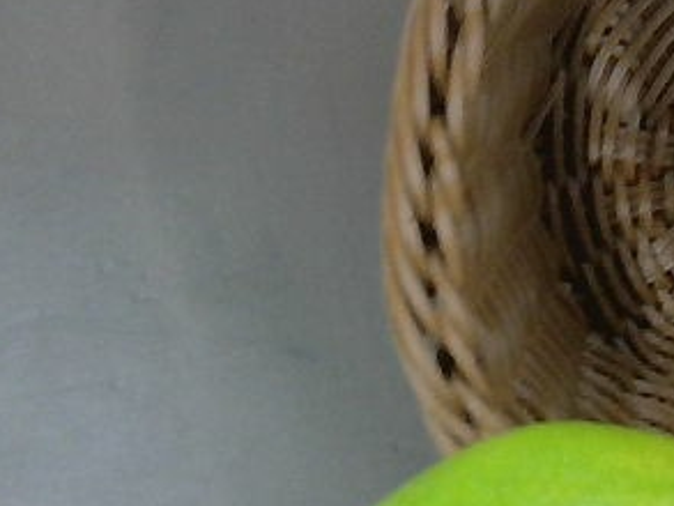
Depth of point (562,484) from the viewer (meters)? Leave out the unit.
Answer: 0.138
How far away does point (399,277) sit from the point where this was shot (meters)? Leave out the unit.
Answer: 0.215
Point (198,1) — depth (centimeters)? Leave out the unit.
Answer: 27.0
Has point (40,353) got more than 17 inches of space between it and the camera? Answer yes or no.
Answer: no
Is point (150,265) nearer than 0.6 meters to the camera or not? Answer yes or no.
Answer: yes
